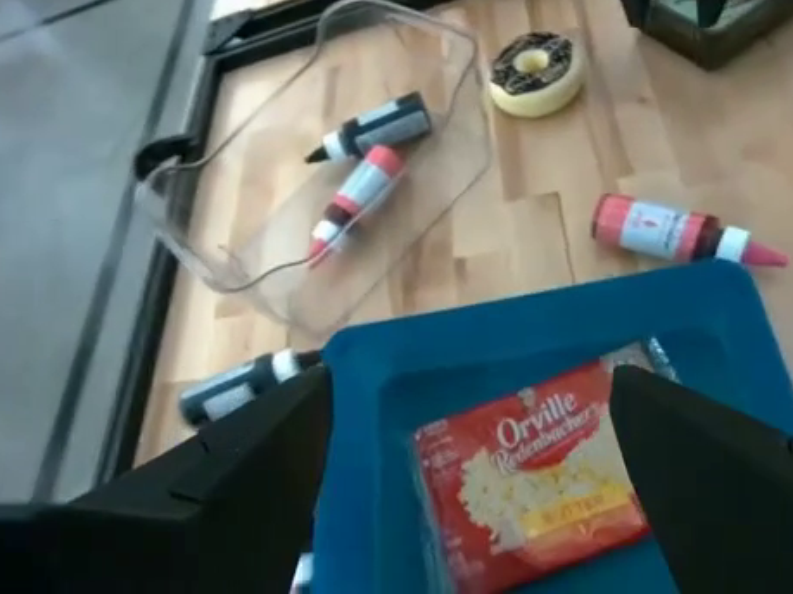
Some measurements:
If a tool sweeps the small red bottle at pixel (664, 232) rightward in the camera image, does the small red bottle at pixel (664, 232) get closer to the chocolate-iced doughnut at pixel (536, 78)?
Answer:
no
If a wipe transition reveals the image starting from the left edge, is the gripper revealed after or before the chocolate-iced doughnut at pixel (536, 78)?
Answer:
before
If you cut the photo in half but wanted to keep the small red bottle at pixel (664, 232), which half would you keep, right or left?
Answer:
right
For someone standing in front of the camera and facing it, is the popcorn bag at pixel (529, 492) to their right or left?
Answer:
left
